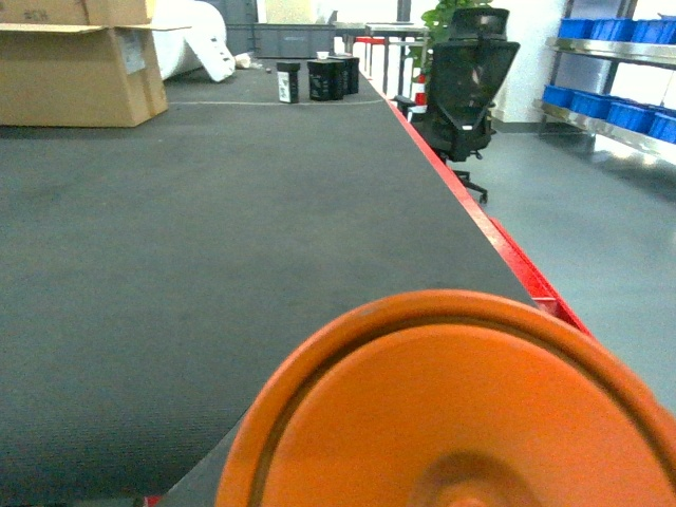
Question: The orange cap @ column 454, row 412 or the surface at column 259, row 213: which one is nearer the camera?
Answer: The orange cap @ column 454, row 412.

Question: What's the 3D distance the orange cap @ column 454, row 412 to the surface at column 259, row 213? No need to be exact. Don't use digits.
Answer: Sixty-five centimetres.

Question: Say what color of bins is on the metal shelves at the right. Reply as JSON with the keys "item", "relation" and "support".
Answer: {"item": "blue bins", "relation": "on", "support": "metal shelves"}

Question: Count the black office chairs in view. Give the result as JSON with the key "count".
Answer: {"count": 1}

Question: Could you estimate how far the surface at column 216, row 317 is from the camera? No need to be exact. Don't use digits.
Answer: Forty-six centimetres.

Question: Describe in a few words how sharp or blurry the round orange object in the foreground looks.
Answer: Somewhat blurry, out of focus

